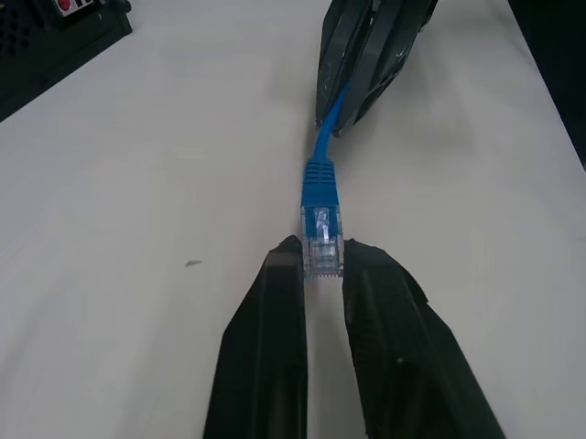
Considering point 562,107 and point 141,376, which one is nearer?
point 141,376

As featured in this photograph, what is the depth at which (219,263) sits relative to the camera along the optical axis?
0.148m

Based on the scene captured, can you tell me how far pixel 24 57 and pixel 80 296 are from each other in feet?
0.603

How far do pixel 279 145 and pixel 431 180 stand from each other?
0.078 metres

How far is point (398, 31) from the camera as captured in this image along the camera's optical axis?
126 millimetres

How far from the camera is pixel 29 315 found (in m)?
0.141

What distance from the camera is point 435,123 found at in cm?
19.3

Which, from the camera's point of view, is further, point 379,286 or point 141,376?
point 141,376

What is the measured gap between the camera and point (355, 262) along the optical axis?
0.084m

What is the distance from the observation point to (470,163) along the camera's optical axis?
0.568ft

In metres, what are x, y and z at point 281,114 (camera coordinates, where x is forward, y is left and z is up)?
(0.208, 0.007, 0.062)

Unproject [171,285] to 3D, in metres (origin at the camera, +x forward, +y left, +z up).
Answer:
(0.144, 0.048, -0.026)

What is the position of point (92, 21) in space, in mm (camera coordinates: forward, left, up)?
(267, 150, 151)

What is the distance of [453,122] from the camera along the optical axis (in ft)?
0.630

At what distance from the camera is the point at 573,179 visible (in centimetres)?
16.3

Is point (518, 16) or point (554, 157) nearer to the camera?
point (554, 157)

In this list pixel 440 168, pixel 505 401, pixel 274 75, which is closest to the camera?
pixel 505 401

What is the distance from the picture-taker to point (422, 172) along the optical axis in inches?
6.74

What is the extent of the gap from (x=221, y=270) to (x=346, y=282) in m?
0.074

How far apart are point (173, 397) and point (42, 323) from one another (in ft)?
0.209

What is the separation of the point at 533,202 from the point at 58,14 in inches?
12.17

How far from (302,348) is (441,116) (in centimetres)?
17.5

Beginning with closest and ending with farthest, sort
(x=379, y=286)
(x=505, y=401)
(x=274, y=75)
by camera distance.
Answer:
1. (x=379, y=286)
2. (x=505, y=401)
3. (x=274, y=75)
